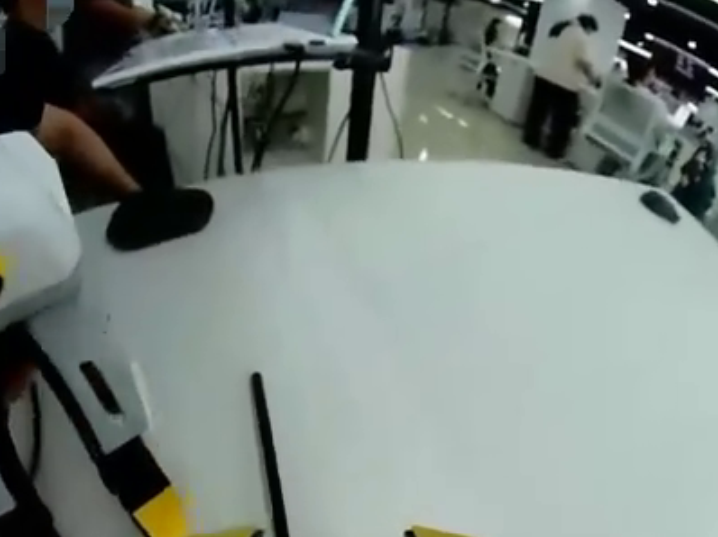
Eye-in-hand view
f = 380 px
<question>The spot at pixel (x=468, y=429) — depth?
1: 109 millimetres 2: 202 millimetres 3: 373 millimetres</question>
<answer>2</answer>
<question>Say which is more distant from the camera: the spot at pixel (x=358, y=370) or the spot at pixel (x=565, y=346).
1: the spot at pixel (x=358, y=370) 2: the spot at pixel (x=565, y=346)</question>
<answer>2</answer>
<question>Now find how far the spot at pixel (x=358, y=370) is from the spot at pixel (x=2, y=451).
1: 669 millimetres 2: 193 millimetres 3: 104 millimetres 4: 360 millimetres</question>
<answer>2</answer>
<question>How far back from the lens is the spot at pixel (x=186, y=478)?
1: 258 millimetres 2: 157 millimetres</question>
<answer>2</answer>
